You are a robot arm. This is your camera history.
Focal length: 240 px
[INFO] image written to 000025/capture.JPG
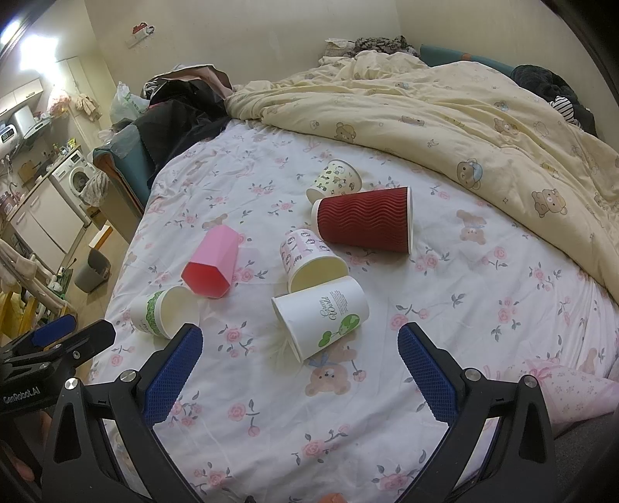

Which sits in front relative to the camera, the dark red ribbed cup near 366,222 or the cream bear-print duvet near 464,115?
The dark red ribbed cup.
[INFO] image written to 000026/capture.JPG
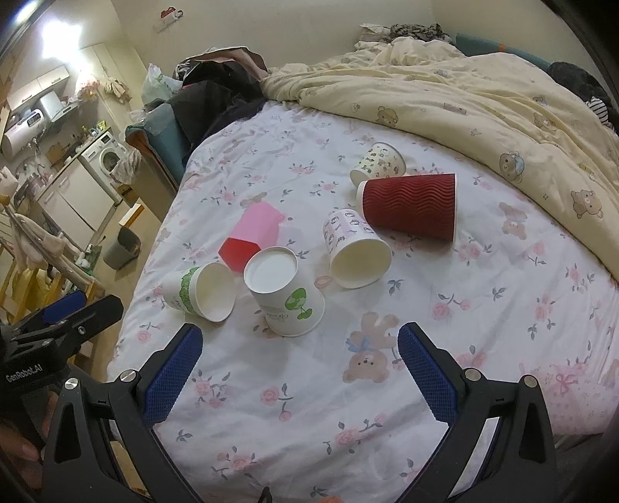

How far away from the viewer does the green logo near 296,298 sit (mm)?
214 millimeters.
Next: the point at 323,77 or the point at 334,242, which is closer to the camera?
The point at 334,242.
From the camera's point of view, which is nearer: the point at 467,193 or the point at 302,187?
The point at 467,193.
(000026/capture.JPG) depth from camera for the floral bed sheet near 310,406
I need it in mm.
195 millimeters.
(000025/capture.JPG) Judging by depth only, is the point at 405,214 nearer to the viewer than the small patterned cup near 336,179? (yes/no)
Yes.
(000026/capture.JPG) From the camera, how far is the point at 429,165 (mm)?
334 millimeters.
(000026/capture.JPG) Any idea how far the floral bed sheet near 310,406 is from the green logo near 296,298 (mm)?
106 millimeters.
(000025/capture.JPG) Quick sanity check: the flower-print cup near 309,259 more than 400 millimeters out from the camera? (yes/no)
No.
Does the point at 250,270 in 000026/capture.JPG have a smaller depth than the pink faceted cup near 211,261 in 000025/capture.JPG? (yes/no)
Yes.
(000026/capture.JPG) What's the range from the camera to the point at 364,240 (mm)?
221 millimeters.
